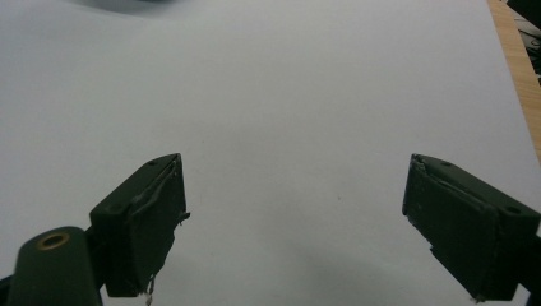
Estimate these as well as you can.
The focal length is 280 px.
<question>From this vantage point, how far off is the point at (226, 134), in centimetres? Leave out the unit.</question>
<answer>18.4</answer>
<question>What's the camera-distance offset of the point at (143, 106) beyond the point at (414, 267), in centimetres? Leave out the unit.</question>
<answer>6.3</answer>
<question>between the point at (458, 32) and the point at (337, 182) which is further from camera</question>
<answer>point at (458, 32)</answer>
